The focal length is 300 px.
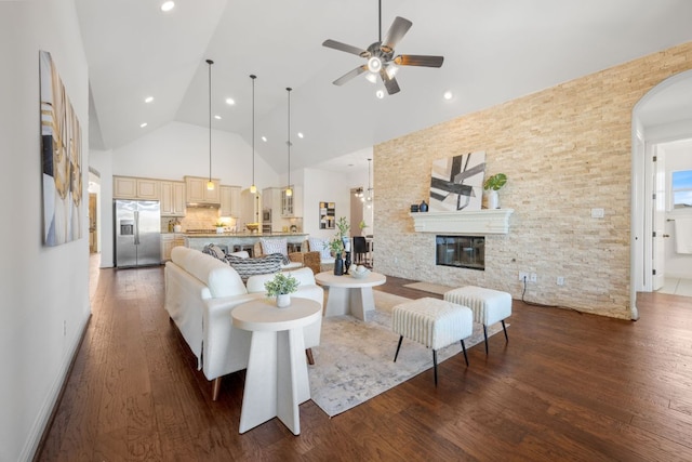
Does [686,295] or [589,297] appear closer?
[589,297]

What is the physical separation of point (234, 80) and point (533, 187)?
19.1 feet

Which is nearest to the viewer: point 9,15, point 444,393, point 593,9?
point 9,15

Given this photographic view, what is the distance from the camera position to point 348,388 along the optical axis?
211 centimetres

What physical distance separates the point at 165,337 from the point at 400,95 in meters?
5.04

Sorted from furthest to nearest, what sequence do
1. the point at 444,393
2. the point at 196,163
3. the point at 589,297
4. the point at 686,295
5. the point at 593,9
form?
the point at 196,163 → the point at 686,295 → the point at 589,297 → the point at 593,9 → the point at 444,393

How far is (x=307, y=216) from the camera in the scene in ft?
31.0

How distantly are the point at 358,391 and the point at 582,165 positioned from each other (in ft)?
13.3

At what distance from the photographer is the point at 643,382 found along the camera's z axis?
7.18ft

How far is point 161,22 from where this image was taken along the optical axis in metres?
3.12

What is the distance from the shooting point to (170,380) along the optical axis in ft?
7.34

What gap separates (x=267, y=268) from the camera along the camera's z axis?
9.29 feet

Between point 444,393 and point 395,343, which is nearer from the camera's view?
point 444,393

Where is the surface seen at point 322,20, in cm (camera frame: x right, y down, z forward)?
(-33, -297, 419)

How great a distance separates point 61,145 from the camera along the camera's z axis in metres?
2.01

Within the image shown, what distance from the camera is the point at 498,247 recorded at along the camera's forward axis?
15.8 feet

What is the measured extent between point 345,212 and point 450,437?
904 cm

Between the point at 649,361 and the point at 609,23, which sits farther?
the point at 609,23

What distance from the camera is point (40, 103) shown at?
1.66m

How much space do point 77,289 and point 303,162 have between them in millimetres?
6851

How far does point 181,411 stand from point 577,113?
5.31 m

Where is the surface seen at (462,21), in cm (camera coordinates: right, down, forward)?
(146, -263, 372)

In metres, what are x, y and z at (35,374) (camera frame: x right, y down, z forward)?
(-1.65, 0.77, 1.58)
